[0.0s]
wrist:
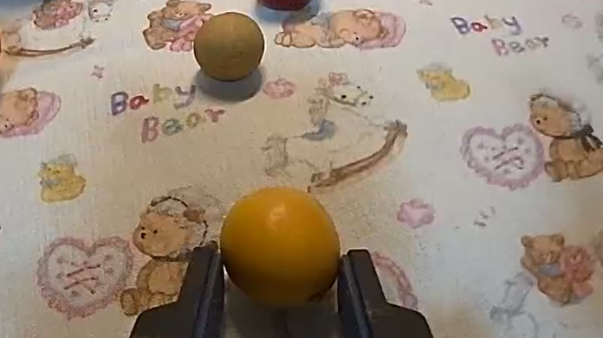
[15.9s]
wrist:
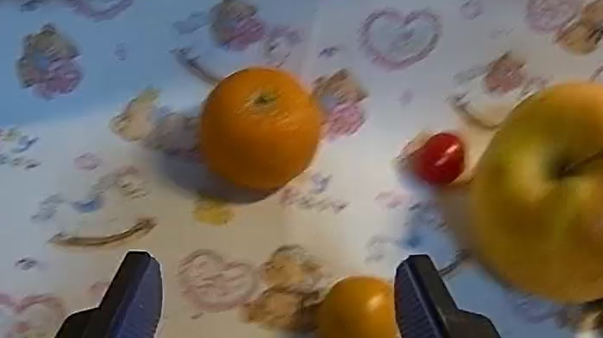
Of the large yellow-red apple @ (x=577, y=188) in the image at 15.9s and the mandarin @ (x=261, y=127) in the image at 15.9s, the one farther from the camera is the mandarin.
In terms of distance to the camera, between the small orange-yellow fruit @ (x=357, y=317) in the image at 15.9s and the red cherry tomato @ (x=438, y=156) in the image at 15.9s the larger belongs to the red cherry tomato.
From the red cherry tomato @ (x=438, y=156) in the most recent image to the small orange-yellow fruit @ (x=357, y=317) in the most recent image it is 0.102 m.
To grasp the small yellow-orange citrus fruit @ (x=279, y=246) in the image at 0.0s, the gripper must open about 0.026 m.
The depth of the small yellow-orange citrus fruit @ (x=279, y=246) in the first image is 0.111 m.
